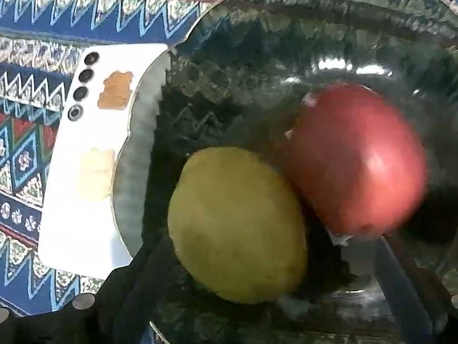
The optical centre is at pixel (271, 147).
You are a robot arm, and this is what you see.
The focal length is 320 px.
(1) x, y, z in cm of the apple relative to the camera (x right, y down, z forward)?
Solution: (3.4, 0.3, 12.3)
(2) From the gripper camera's point of view, where exactly is the pear? Please answer with x, y, z in cm using the axes x right, y down, z forward.
Solution: (-1.3, 2.9, 12.4)
(3) Can you work out the 3D position of the phone relative to the camera? Please use x right, y down, z forward and give the numbers in cm.
Solution: (-11.8, 0.9, 18.0)
